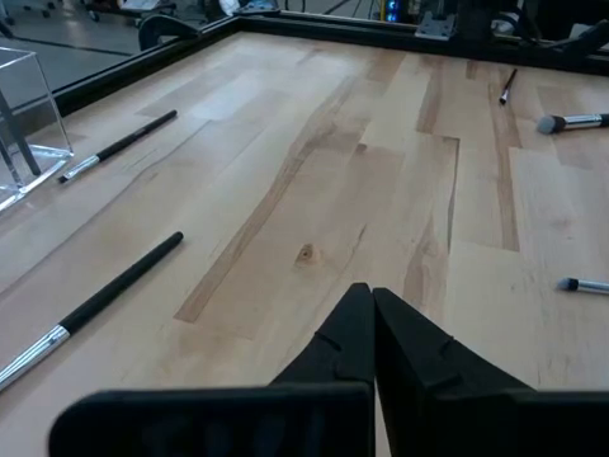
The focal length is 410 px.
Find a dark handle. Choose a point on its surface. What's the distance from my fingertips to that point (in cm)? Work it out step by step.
Where the fingertips would meet: at (376, 304), depth ≈ 11.0 cm
Dark handle: at (113, 290), depth ≈ 21.3 cm
Ahead = object depth - fingertip depth = 21.3 - 11.0 = 10.3 cm
Right of the fingertips ≈ -12.7 cm
Down from the fingertips ≈ 1.1 cm
Total distance = √(ahead² + right² + down²) = √(10.3² + (-12.7)² + 1.1²) = 16.4 cm
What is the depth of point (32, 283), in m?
0.218
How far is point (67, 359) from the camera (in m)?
0.184
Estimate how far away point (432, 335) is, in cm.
7.6
